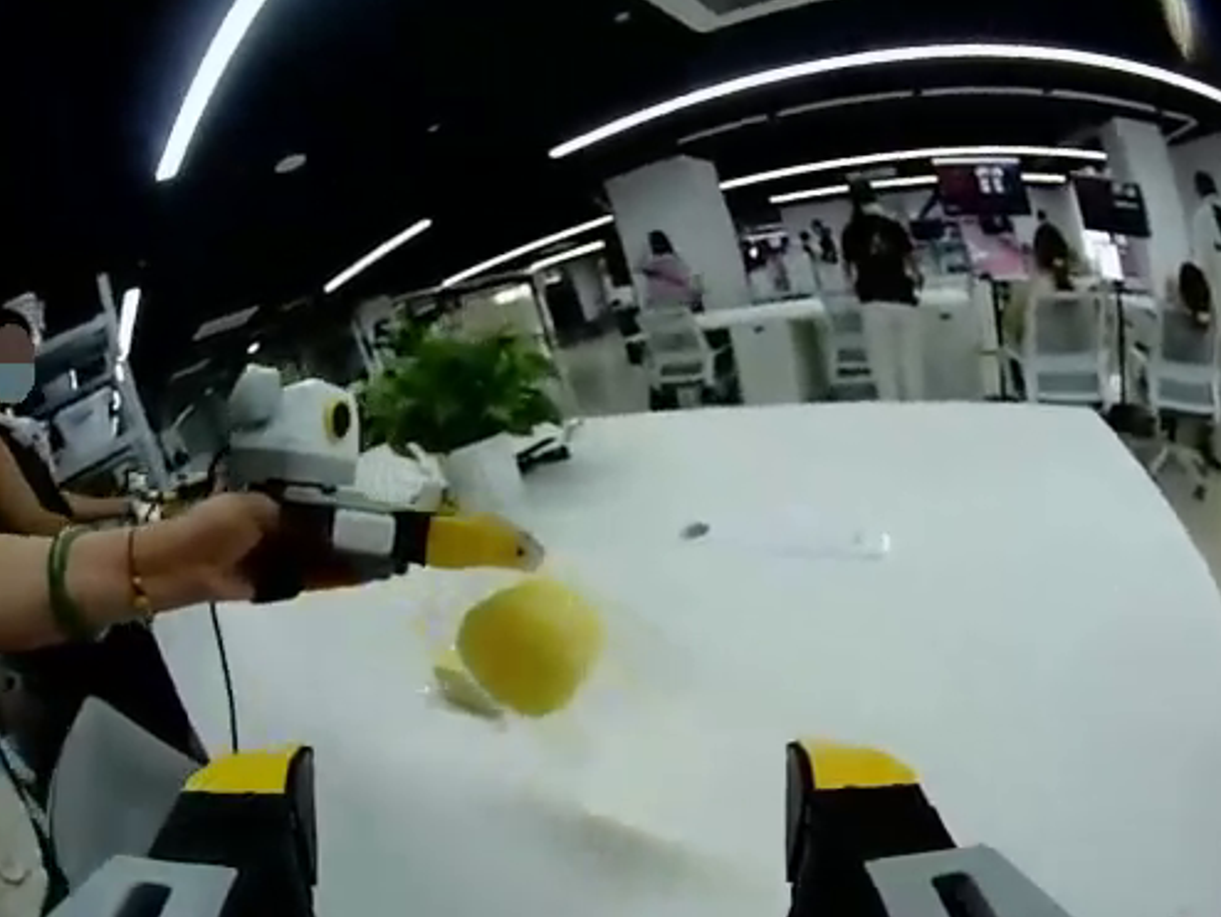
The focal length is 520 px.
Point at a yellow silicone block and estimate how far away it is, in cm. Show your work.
Location: (530, 641)
Edge pixels: (477, 603), (581, 679)
Size in pixels = sqrt((581 - 477)^2 + (679 - 603)^2) = 129 px
Real size ≈ 7.2 cm
Distance from the camera = focal length * real size / size in pixels = 520 * 7.2 / 129 = 29.0 cm
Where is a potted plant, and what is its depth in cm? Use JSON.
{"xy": [453, 396], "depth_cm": 87.0}
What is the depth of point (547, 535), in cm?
79.1
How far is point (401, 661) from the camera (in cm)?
57.7
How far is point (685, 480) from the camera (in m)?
0.831
